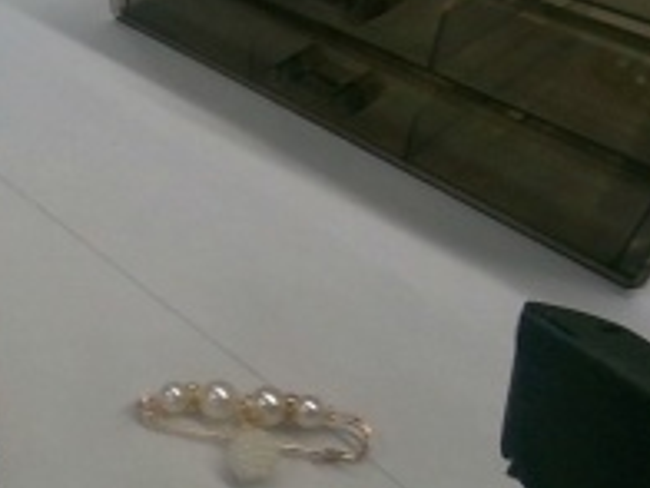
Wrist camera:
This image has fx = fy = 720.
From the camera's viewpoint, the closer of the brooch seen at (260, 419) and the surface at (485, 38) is the brooch seen at (260, 419).
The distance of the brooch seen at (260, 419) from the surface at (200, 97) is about 0.15 meters.
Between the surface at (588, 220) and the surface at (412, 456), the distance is 0.09 meters.
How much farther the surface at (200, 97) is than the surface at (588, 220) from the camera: 0.05 meters.
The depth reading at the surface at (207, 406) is 0.17 meters.
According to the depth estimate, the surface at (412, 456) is 0.18 meters from the camera.
